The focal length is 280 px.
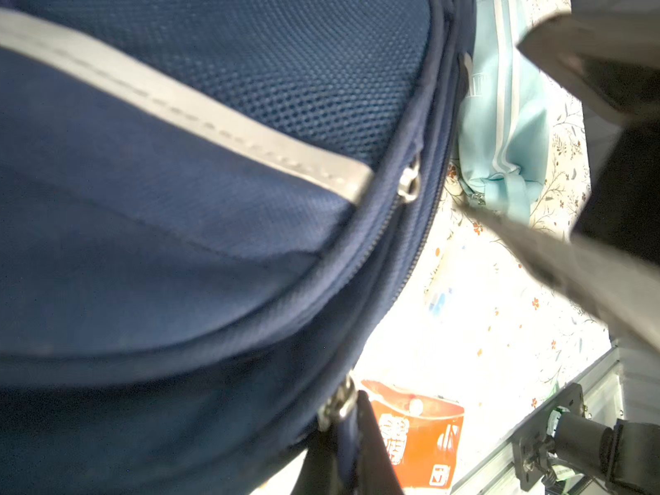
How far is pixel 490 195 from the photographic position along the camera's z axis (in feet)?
0.980

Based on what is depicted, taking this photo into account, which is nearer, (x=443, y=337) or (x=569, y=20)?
(x=569, y=20)

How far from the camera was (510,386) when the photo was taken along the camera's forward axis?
354 millimetres

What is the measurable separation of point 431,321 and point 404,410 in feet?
0.282

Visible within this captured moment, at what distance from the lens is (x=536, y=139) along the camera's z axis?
0.290 m

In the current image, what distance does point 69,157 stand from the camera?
5.4cm

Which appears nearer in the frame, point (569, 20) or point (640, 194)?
point (569, 20)

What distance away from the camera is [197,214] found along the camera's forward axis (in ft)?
0.192

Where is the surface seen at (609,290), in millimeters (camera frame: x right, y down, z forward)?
(81, 12, 76)

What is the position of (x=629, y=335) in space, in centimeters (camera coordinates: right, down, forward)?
(8.8, 2.4, 7.7)

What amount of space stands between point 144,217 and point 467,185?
1.115ft

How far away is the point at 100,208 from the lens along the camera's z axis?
5.5 centimetres

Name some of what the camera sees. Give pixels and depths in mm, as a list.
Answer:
- light-blue fabric pouch [505,128]: 290 mm

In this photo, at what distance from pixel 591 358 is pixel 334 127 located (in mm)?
654

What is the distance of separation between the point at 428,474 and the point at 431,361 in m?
0.100

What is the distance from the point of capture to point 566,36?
0.246ft

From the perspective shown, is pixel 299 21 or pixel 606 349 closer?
pixel 299 21

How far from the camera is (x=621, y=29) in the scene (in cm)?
6.8
